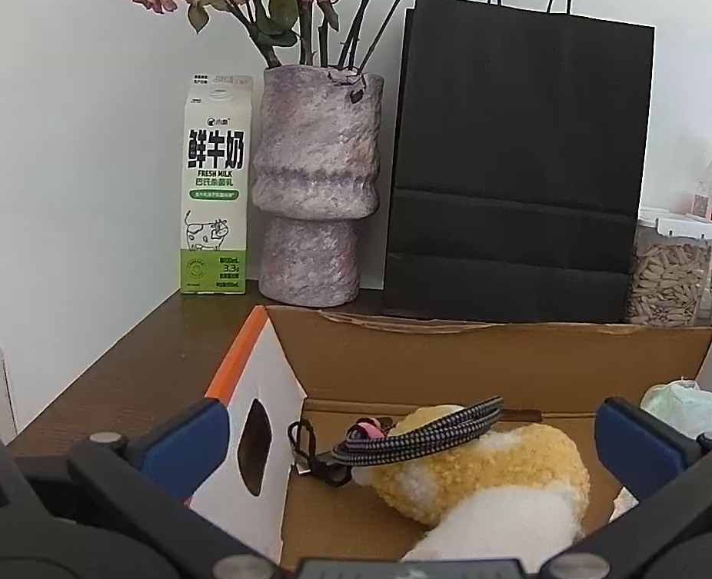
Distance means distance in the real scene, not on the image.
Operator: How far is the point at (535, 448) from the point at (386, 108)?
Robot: The estimated distance from the point at (386, 108) to the point at (535, 448) is 45.6 centimetres.
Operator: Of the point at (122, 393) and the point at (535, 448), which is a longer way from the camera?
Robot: Measured from the camera, the farther of the point at (122, 393) and the point at (535, 448) is the point at (122, 393).
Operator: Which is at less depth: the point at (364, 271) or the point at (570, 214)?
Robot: When the point at (364, 271) and the point at (570, 214) are compared by distance to the camera, the closer is the point at (570, 214).
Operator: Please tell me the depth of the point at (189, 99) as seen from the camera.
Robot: The point at (189, 99) has a depth from the camera of 55.6 centimetres.
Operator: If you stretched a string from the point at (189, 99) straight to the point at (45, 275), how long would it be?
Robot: The vector from the point at (189, 99) to the point at (45, 275) has a length of 35.8 centimetres.
